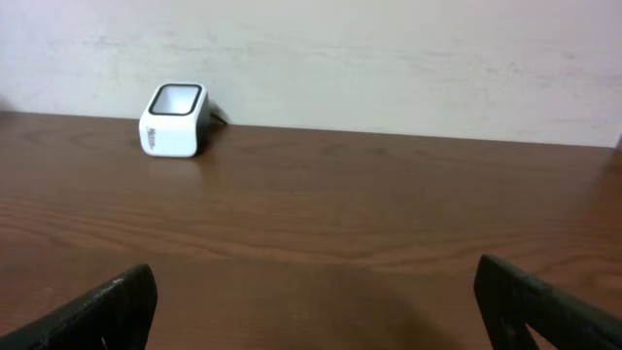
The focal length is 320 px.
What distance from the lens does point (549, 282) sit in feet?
1.001

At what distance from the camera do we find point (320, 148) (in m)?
0.544

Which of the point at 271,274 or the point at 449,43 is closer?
the point at 271,274

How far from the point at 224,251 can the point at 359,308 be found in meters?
0.149

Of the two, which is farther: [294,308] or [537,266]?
[537,266]

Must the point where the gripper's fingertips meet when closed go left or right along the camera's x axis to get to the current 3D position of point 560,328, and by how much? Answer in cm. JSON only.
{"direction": "right", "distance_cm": 5.2}

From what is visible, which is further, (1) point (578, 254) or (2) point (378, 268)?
(1) point (578, 254)

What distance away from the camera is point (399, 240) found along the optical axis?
0.352 meters

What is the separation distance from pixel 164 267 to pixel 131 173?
8.32 inches

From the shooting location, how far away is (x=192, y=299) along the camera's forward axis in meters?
0.279

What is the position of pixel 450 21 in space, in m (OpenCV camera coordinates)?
(0.228, -0.243, 0.501)

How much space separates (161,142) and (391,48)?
1.320 feet

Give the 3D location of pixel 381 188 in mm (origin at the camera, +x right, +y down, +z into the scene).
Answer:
(103, 20, 443)

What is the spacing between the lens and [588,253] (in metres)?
0.341

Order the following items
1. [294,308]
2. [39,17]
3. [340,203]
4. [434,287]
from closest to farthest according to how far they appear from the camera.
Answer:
[294,308], [434,287], [340,203], [39,17]

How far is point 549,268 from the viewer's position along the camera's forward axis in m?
0.320

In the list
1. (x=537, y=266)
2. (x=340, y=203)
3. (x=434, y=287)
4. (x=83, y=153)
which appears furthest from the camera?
(x=83, y=153)

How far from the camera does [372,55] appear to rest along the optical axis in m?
0.537

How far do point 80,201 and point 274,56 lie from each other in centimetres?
36.7

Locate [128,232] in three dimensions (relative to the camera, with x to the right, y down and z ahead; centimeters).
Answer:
(-20.1, 6.6, 35.2)

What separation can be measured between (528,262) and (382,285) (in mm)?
164

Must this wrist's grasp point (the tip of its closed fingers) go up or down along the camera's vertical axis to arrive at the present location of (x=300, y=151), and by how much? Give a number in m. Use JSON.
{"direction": "up", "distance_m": 0.073}

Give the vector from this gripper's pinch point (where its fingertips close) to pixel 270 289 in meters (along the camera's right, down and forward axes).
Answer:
(-0.035, 0.072, 0.197)

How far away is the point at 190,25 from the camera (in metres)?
0.538

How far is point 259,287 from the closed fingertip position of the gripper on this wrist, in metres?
0.216

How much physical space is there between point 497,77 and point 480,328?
1.447 feet

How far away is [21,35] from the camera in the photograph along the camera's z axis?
570mm
